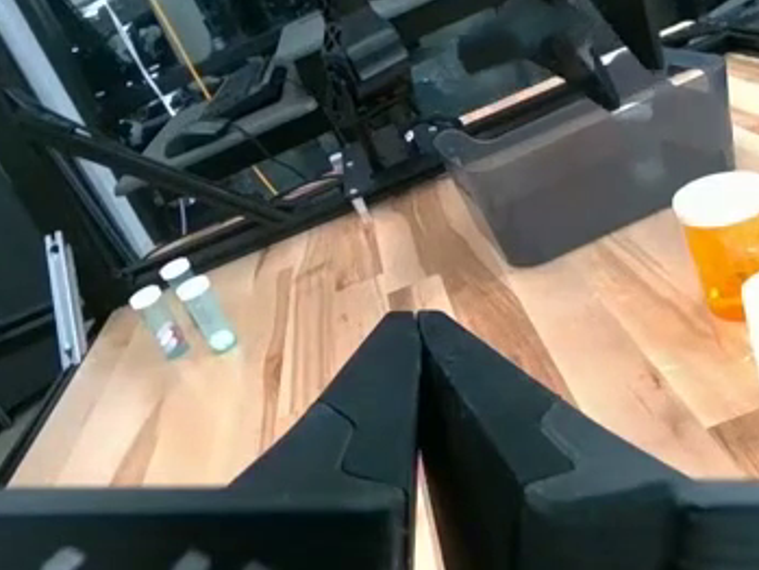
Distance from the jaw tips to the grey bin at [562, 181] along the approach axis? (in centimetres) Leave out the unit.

35.1

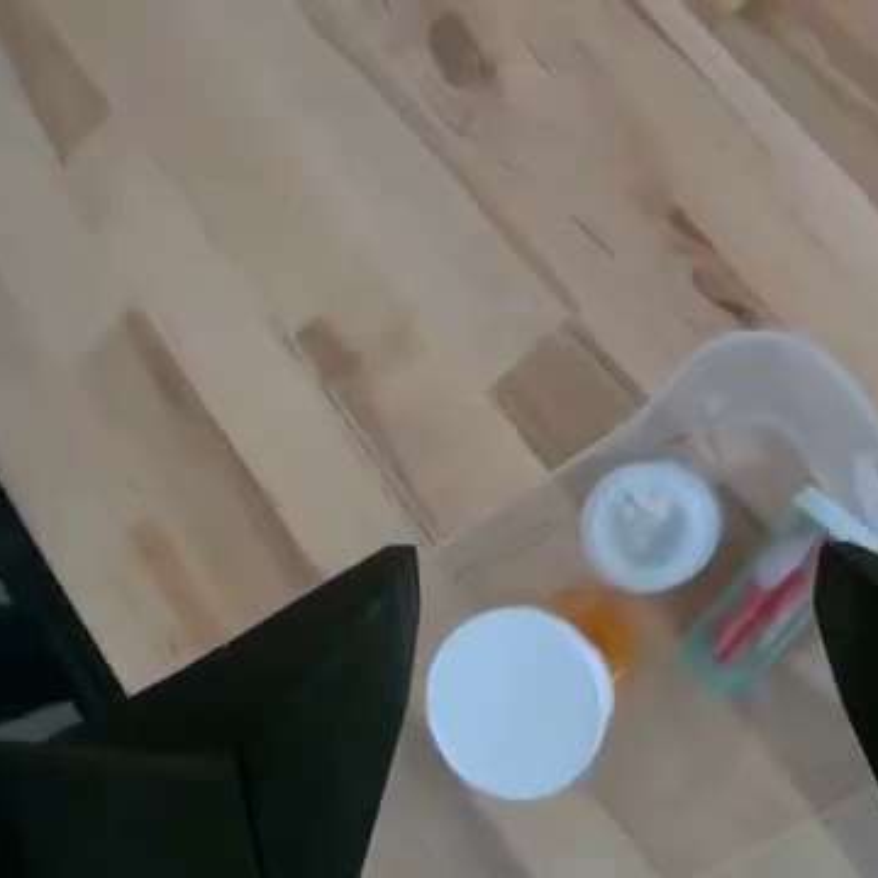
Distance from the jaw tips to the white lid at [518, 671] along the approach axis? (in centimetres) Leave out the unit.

5.4

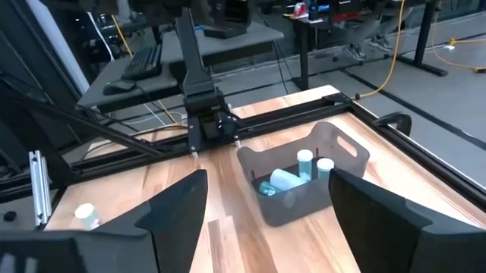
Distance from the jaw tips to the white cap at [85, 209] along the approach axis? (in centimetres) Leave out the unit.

24.2

